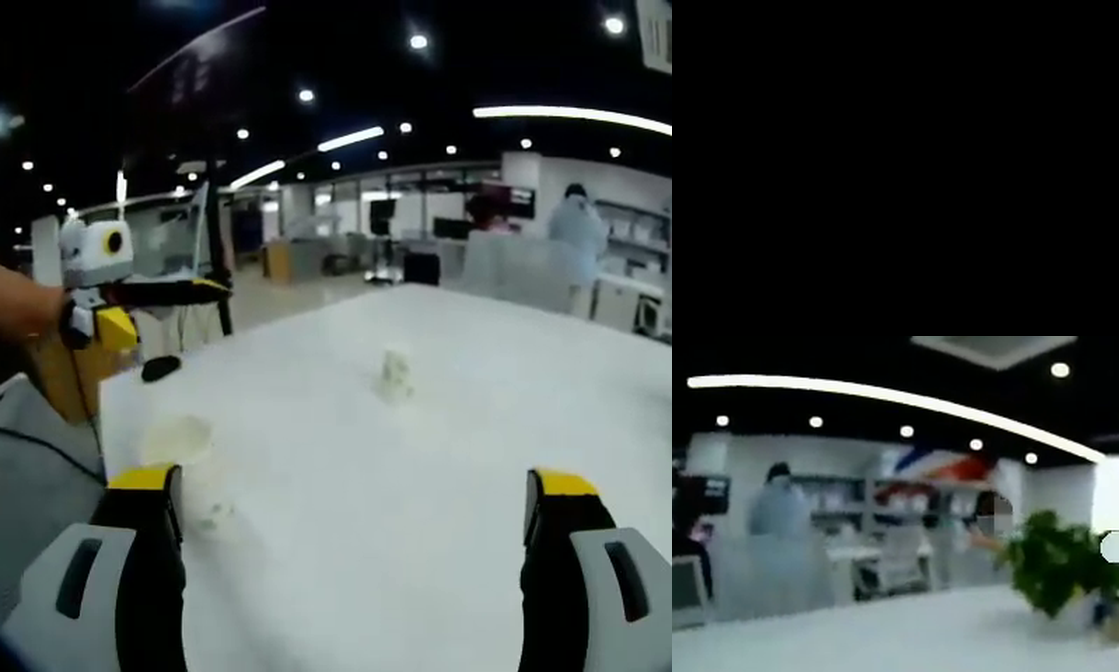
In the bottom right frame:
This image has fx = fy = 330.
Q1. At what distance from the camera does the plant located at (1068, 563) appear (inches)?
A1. Looks like 25.1 in.

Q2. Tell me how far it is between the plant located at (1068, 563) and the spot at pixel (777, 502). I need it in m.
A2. I get 2.079 m.

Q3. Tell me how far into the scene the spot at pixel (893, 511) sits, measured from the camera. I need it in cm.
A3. I'd estimate 559.0 cm.

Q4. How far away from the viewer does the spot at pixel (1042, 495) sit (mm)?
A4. 6270 mm.

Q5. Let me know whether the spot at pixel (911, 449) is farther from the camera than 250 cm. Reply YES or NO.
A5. YES

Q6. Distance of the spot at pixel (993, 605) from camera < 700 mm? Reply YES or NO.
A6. NO

